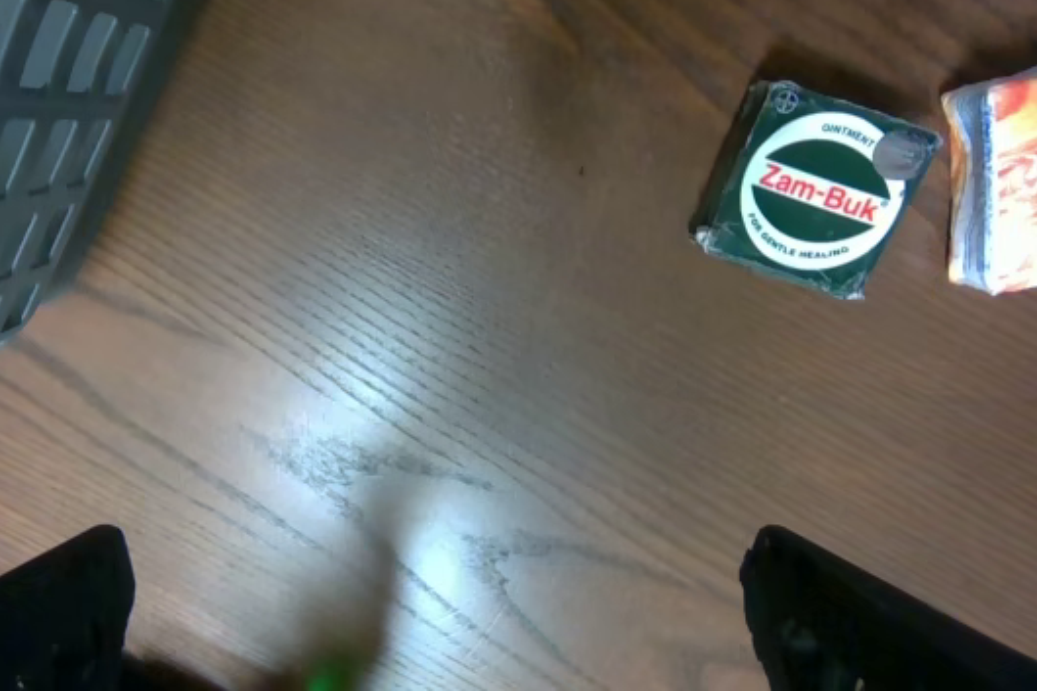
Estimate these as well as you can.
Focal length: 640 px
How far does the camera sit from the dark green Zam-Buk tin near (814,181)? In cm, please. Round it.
In this image, the depth of the dark green Zam-Buk tin near (814,181) is roughly 23 centimetres.

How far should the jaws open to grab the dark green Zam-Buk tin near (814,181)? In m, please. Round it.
The dark green Zam-Buk tin near (814,181) has a width of 0.07 metres.

